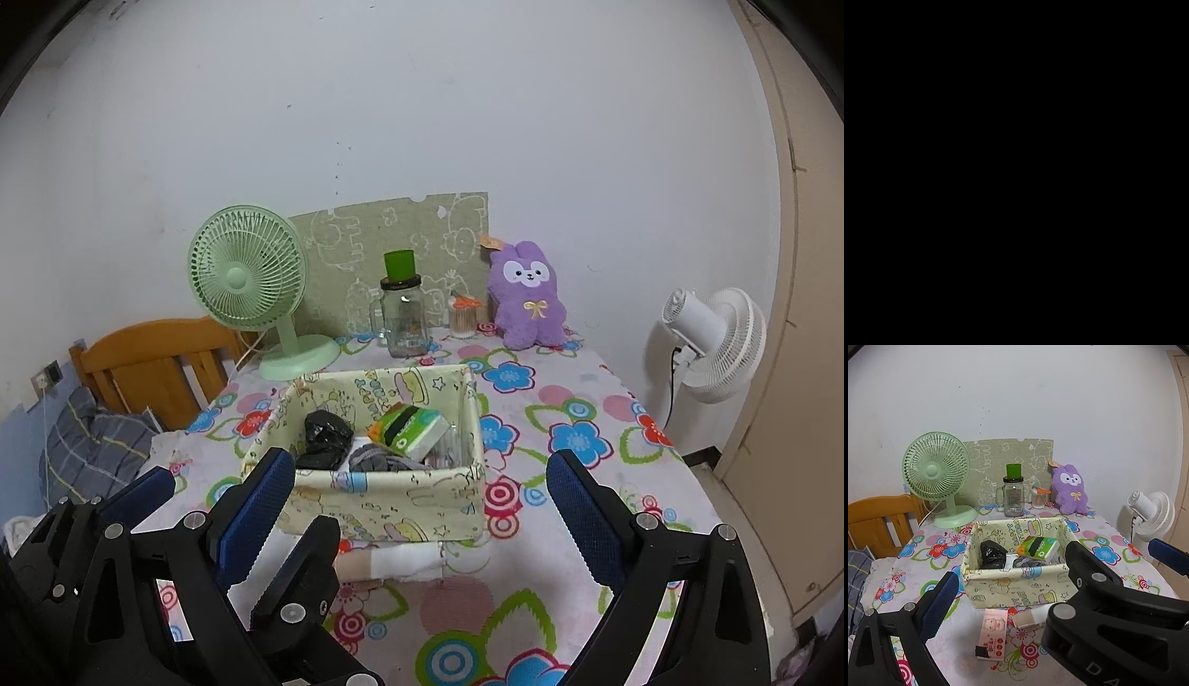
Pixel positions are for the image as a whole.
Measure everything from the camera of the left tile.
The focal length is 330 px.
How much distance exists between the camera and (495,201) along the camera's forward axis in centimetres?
61.8

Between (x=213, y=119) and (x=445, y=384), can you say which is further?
(x=213, y=119)

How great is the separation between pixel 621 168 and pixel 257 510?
2.735ft

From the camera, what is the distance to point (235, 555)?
0.202 ft

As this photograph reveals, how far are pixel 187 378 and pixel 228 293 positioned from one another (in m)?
0.544

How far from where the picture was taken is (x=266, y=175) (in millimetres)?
585

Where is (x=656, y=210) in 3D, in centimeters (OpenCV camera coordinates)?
(57.3, -33.1, 59.6)

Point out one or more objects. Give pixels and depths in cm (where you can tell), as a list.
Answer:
- desk fan [248,279]: 44.6 cm
- tissue pack [417,431]: 28.7 cm
- floral tabletop [576,401]: 41.8 cm
- purple plush [526,306]: 56.5 cm
- clear jar [404,322]
- fabric basket [391,507]: 22.8 cm

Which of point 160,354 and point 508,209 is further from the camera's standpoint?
point 160,354

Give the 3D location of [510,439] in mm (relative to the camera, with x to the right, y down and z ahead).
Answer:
(106, 115, 368)

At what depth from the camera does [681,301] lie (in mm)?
536

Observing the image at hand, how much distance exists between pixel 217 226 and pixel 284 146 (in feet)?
0.915

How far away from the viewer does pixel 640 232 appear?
0.623 meters

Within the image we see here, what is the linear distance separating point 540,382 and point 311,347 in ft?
1.448

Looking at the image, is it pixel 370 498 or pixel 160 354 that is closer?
pixel 370 498

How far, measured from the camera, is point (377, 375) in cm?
35.3

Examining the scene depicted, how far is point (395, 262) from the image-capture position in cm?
54.2

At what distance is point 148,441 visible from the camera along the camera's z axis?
2.231 feet
